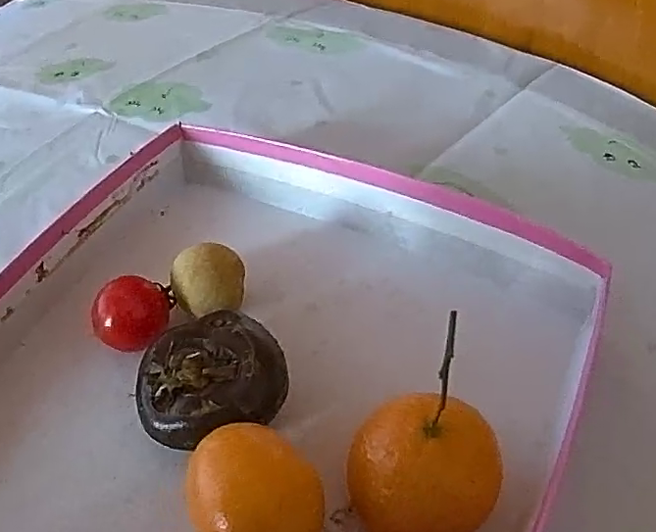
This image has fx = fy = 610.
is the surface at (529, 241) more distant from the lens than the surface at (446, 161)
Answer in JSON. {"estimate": false}
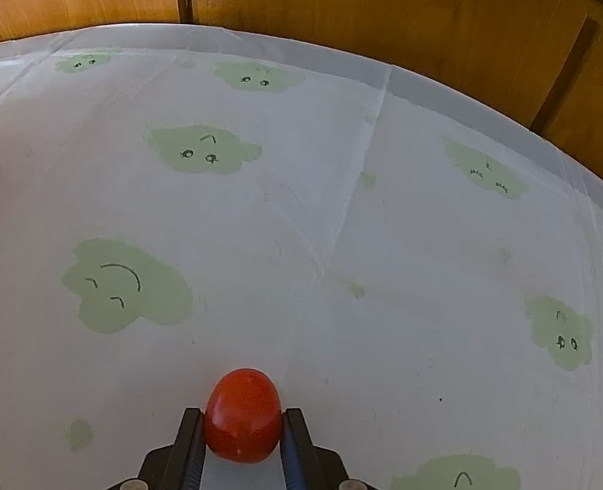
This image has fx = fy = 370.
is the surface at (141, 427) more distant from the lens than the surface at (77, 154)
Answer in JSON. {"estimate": false}
